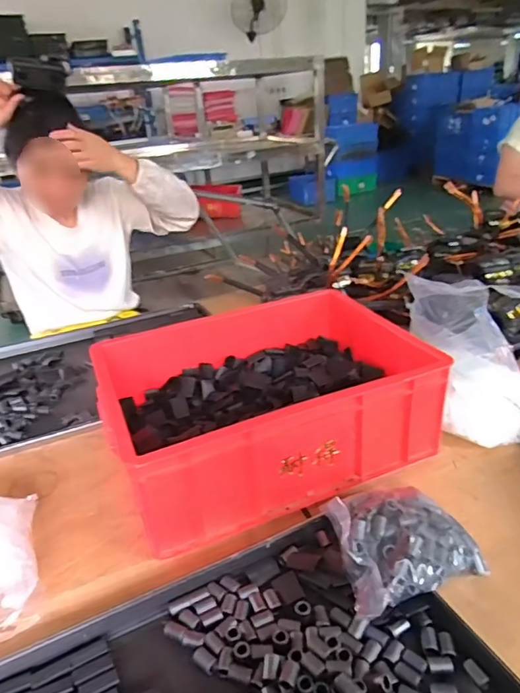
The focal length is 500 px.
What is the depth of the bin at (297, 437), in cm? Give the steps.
Opposite edges: (125, 471), (443, 352)
Physical size ≈ 47.8 cm
Size in the image = √((443 − 125)² + (471 − 352)²) = 340 px
Depth = focal length × physical size ÷ size in the image = 500 × 47.8 ÷ 340 = 70.3 cm
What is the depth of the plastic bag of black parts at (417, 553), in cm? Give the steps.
Opposite edges: (354, 606), (482, 556)
Physical size ≈ 14.2 cm
Size in the image = √((482 − 354)² + (606 − 556)²) = 137 px
Depth = focal length × physical size ÷ size in the image = 500 × 14.2 ÷ 137 = 51.8 cm
